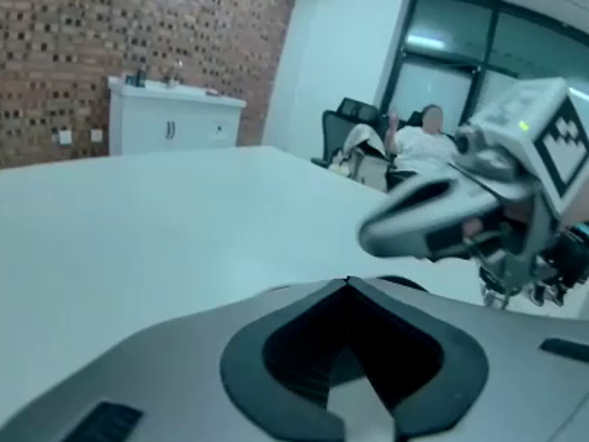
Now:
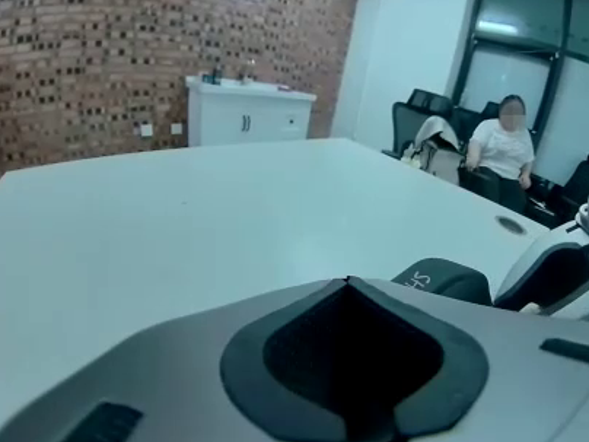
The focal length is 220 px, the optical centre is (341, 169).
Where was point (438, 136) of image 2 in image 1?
[365, 143]
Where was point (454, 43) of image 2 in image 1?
[384, 54]
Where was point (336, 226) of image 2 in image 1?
[249, 236]
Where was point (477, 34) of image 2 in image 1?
[406, 47]
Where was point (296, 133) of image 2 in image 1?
[224, 141]
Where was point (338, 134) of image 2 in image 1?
[269, 142]
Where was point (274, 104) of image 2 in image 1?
[202, 109]
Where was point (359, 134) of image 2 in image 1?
[290, 143]
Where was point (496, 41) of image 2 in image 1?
[424, 55]
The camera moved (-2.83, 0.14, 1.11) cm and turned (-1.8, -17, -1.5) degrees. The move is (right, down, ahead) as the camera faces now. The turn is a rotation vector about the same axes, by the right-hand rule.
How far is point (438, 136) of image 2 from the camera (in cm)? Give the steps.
In image 1: (365, 143)
Lens distortion: small
With the camera's turn undone = (365, 143) rotated by (1.8, 17, 1.5) degrees = (437, 135)
Shift in x = 437 - 438 = -1 px, too small to triangulate
Depth by eye ≈ 119.9 cm
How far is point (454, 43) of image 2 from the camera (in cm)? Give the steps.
In image 1: (384, 54)
Lens distortion: too large to triangulate
Depth by eye ≈ 177.7 cm
